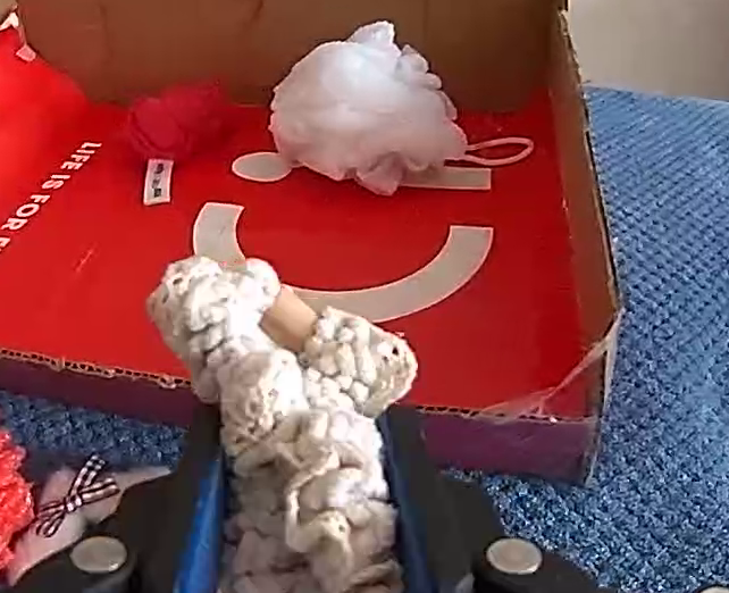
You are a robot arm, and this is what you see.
So how far is point (303, 356) from point (59, 23)? Report lengths in millimetres.
Answer:
395 millimeters
From the camera, how far is point (287, 211)? Report lengths in millimetres.
Answer:
330 millimeters
Give me the depth of point (438, 326). Report lengths in millimetres.
Answer:
264 millimeters
If I drew a straight line from point (617, 452) to point (438, 326), how long would it be? Report lengths in millimetres.
Answer:
83 millimeters
